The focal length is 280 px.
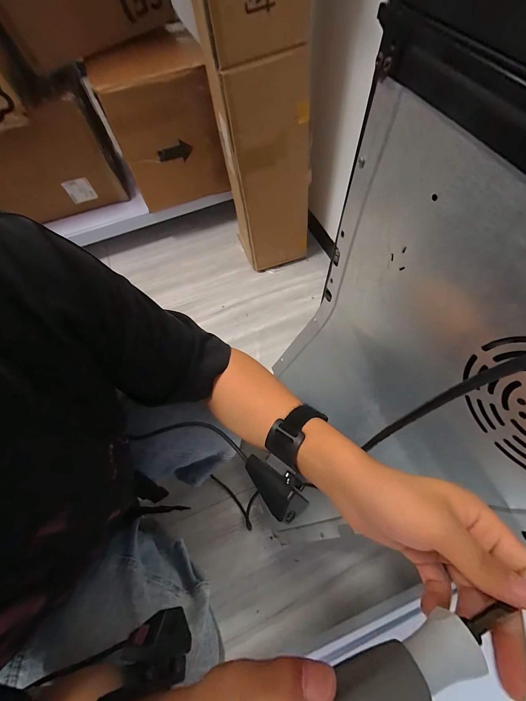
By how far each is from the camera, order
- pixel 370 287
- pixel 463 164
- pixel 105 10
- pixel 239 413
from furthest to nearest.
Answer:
pixel 105 10 → pixel 239 413 → pixel 370 287 → pixel 463 164

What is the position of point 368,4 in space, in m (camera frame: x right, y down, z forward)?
(0.148, -0.483, 0.386)

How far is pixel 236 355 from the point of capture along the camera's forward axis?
0.34 metres

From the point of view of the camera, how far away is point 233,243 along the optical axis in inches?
43.13

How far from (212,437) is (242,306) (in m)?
0.61

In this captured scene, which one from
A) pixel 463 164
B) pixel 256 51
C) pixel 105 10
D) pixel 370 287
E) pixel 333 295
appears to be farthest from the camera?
pixel 105 10

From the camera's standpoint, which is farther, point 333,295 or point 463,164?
point 333,295

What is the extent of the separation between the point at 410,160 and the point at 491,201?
0.200ft

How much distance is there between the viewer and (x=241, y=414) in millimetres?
300

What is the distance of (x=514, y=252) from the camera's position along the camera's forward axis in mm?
144

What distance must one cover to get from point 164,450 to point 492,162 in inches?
18.43

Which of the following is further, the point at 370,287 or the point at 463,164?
the point at 370,287

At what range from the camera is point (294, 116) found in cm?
63.4

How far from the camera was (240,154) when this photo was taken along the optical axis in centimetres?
74.1

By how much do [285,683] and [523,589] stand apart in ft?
0.44

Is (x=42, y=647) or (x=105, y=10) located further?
(x=105, y=10)

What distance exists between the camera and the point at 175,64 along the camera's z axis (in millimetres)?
734

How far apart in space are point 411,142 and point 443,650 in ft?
0.93

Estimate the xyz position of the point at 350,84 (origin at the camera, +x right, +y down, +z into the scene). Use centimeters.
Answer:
(18.5, -56.2, 58.3)

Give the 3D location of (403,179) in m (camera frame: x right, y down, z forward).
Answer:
(0.098, -0.119, 0.192)

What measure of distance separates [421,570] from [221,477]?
1.922ft

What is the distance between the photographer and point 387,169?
200mm

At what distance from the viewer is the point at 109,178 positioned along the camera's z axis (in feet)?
3.13
